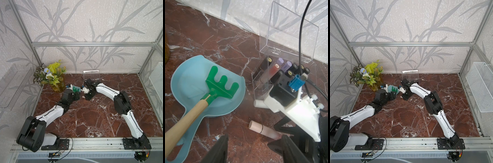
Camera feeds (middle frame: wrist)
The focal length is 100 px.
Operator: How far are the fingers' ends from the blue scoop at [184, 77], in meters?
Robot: 0.202 m.
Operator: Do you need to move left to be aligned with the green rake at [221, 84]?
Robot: Yes.
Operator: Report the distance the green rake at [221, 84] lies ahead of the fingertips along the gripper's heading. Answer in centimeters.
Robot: 13.5 cm.
